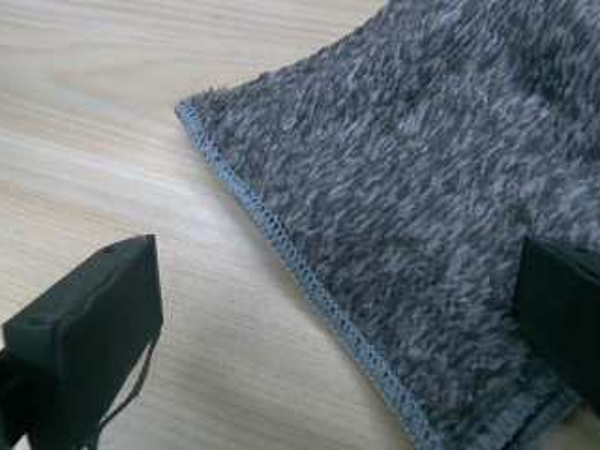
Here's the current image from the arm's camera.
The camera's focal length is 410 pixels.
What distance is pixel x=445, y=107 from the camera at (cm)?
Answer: It's about 12.4 centimetres away.
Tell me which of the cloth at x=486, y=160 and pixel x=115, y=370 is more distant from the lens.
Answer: I think the cloth at x=486, y=160.
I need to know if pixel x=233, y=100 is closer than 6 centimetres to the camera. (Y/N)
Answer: N
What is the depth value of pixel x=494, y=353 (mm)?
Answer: The camera is 79 millimetres from pixel x=494, y=353.
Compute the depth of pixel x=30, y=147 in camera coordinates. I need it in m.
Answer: It's roughly 0.147 metres from the lens.
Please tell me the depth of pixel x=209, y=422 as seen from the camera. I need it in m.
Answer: About 0.098 metres.
